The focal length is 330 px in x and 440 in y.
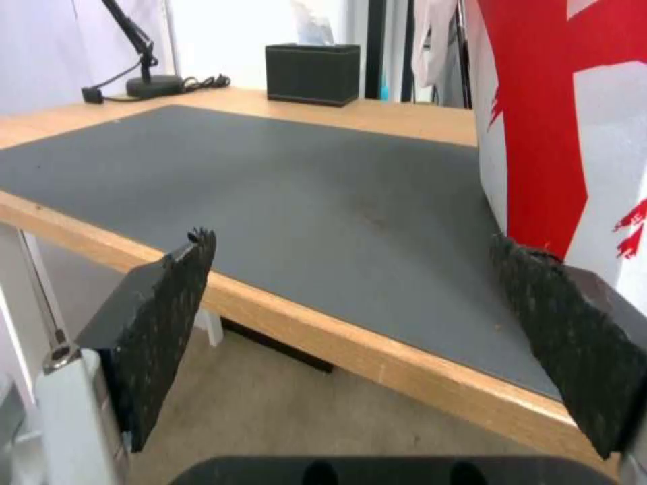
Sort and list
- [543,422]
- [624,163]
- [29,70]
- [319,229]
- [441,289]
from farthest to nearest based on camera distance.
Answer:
1. [29,70]
2. [319,229]
3. [441,289]
4. [543,422]
5. [624,163]

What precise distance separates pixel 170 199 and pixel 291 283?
0.671 feet

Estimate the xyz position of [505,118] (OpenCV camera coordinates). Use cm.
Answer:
(12.7, -6.5, 22.9)

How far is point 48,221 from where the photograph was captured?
356 mm

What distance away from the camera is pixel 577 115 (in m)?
0.172

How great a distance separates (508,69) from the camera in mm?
217

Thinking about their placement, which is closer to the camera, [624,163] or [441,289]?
[624,163]

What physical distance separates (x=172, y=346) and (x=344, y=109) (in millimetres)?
703

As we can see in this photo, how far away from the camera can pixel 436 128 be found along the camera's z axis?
0.619 meters

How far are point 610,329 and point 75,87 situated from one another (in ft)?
4.699

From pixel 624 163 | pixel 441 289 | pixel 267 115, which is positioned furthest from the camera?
pixel 267 115

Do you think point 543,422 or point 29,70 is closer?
point 543,422

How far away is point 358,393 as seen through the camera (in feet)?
3.772

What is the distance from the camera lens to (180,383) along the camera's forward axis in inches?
46.78

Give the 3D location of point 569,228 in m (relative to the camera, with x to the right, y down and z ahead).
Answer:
(0.140, -0.006, 0.186)

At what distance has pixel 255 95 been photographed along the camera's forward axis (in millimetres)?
869

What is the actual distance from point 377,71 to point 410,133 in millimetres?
418

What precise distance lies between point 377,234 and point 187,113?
559 millimetres

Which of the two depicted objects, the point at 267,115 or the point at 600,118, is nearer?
the point at 600,118

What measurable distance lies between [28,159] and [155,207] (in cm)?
28.4

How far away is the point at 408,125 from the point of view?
0.637m

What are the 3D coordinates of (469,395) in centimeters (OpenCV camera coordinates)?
(9.5, 7.6, 21.5)

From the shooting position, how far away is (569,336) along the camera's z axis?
3.48 inches
